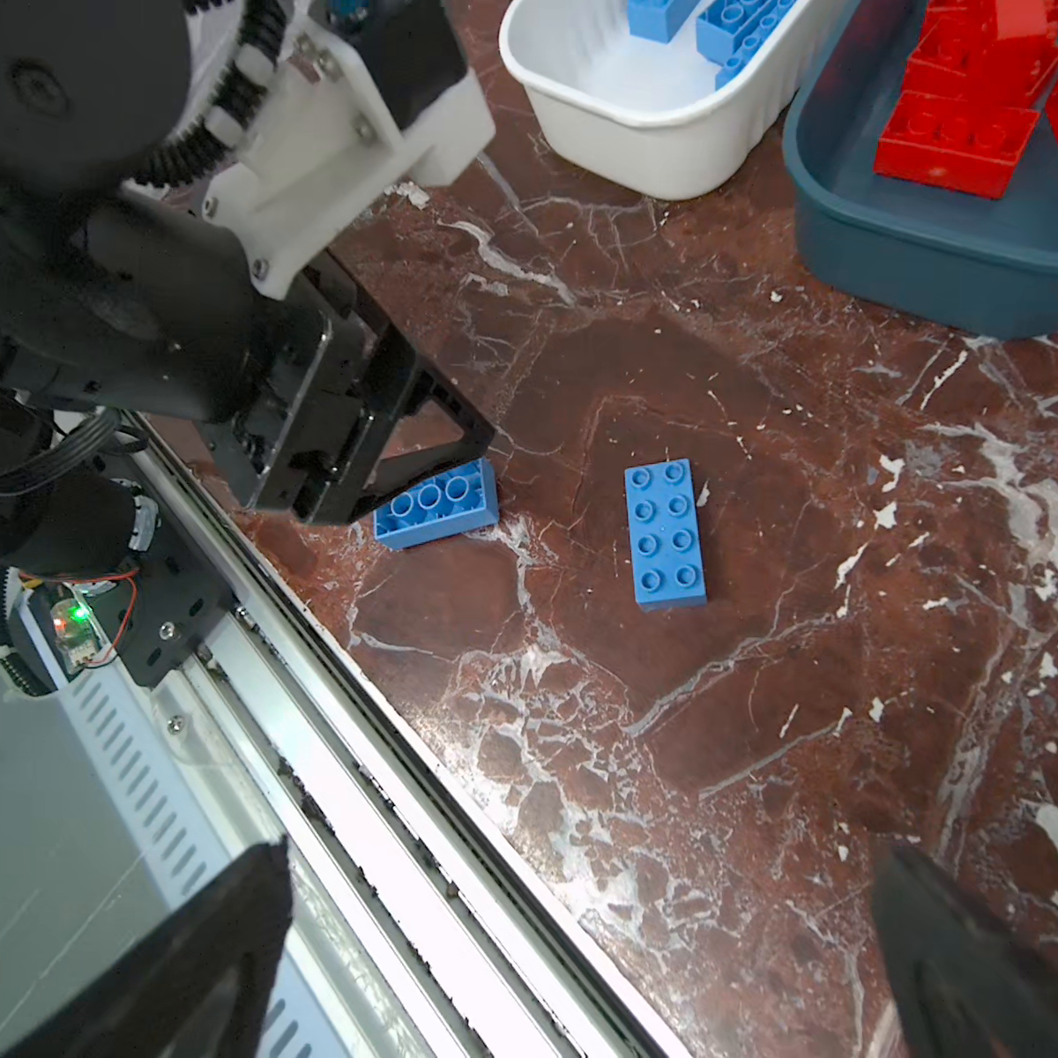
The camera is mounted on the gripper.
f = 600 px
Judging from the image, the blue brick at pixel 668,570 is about 6.6 cm long.
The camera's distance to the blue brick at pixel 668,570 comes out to 27.4 cm.
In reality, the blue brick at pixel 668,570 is 3.1 cm wide.
